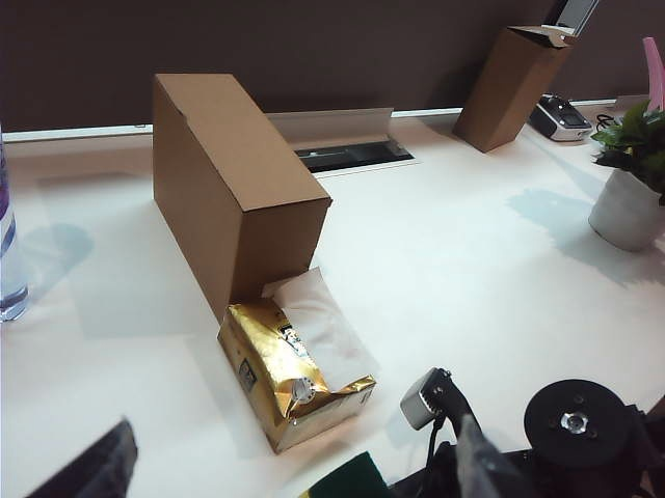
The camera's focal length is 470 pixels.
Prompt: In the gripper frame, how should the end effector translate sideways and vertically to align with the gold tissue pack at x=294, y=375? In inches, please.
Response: To line the gripper up with the gold tissue pack at x=294, y=375 in its own frame, it should move 1.4 inches left and 8.8 inches down.

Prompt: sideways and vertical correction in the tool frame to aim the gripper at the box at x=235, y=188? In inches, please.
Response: Aligning the claw with the box at x=235, y=188 in the tool frame takes 3.4 inches left and 2.9 inches down.

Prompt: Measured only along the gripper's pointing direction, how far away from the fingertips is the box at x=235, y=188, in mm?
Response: About 322 millimetres, forward only.

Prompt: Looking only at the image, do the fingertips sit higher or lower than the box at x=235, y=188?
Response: The fingertips are lower in the image.

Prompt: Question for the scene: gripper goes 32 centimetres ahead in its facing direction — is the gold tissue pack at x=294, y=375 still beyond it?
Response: No

